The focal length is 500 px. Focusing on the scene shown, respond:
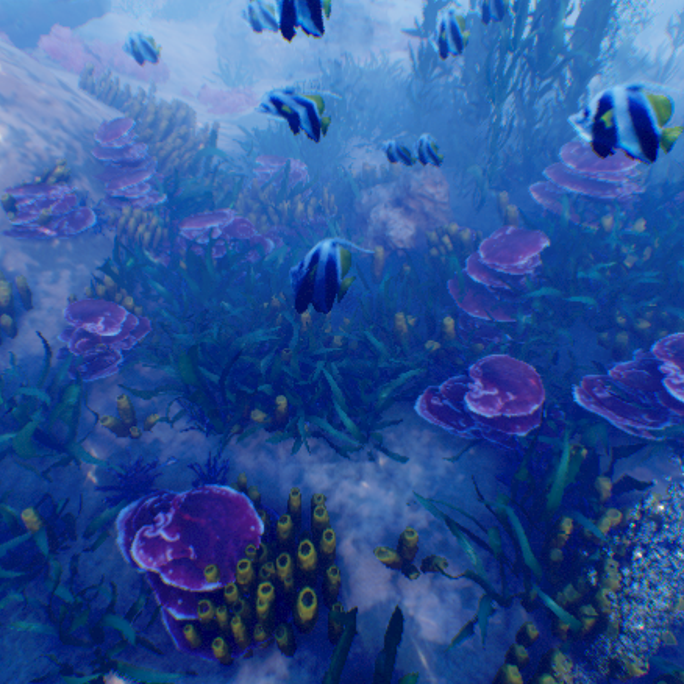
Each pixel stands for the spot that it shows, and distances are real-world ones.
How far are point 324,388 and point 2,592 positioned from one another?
12.5 feet

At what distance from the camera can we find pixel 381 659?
360 cm

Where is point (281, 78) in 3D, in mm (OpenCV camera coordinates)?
(-2526, -10692, 20518)

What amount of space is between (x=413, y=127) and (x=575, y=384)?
8.45 metres

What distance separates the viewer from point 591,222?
7.83 metres

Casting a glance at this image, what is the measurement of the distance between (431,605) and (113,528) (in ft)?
10.6

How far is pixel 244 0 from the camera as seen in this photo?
848 inches

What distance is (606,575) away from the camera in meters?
4.32

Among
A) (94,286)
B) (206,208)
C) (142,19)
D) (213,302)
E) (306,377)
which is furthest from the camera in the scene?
(142,19)

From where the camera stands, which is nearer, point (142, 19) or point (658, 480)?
point (658, 480)

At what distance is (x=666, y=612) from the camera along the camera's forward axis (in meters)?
4.37

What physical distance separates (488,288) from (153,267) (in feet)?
17.1

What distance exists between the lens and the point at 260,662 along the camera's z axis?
410cm

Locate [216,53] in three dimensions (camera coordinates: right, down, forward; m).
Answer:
(-5.38, -12.14, 21.10)

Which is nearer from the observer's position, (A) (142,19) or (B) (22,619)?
(B) (22,619)

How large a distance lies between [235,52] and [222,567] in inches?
867

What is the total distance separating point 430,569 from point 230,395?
2.77 metres

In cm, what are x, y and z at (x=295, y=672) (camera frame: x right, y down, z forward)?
(-39, 275, 406)

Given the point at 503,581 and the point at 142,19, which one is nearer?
the point at 503,581

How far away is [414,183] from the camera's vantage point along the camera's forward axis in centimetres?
907

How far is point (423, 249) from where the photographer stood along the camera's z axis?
29.7 feet

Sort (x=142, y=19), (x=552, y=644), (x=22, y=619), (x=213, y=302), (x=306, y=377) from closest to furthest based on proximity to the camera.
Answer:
1. (x=22, y=619)
2. (x=552, y=644)
3. (x=306, y=377)
4. (x=213, y=302)
5. (x=142, y=19)

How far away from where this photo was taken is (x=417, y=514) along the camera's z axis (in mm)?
5262
